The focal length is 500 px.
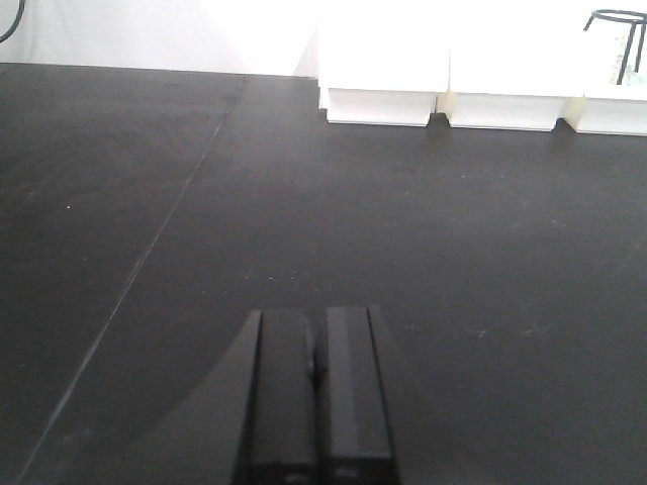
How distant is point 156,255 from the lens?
39.7 centimetres

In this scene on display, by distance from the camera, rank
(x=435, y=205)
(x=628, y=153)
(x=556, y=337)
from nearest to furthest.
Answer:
1. (x=556, y=337)
2. (x=435, y=205)
3. (x=628, y=153)

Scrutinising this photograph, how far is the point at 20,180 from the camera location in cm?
49.5

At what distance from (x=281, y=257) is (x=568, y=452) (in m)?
0.227

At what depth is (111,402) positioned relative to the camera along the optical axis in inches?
11.12

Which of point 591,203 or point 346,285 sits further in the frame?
point 591,203

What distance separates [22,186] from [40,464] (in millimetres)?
315

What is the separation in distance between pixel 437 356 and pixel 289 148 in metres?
0.327

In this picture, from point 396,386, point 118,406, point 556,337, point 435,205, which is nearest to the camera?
point 396,386

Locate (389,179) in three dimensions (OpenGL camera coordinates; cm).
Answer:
(7.9, 4.2, -51.6)

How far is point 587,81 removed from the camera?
0.596 meters

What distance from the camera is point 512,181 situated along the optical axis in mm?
520

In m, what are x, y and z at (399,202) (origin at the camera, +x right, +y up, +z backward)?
(0.082, 0.017, -0.477)

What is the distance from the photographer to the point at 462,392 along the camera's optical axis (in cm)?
29.2

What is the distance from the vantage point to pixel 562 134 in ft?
2.074

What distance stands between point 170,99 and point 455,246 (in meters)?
0.471

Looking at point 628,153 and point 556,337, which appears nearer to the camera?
point 556,337

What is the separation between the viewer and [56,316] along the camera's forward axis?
1.107ft

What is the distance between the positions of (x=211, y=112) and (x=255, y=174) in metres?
0.192

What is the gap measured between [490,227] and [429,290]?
0.367 feet

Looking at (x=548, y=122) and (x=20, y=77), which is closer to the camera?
(x=548, y=122)

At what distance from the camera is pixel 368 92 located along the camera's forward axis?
622 mm

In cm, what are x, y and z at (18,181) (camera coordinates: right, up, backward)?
(-28.7, 3.8, -49.3)
